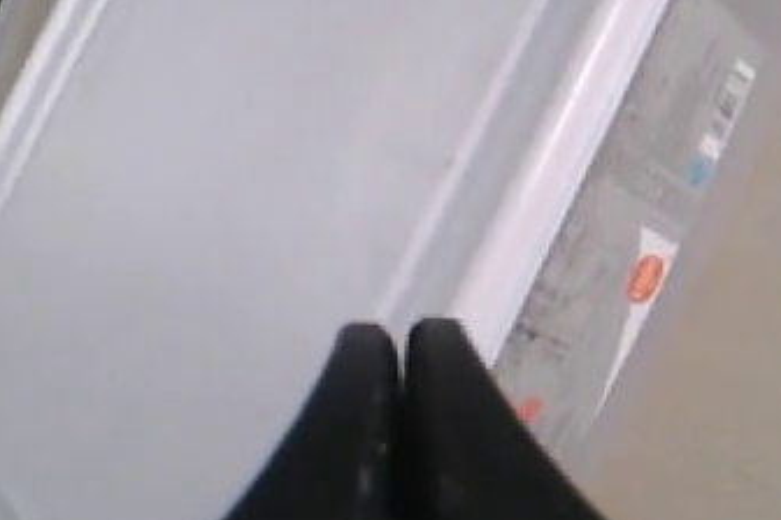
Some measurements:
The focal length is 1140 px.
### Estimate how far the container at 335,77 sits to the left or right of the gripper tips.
left by 0.9 centimetres

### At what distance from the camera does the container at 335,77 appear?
19.0 centimetres

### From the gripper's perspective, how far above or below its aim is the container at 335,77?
up by 0.9 centimetres

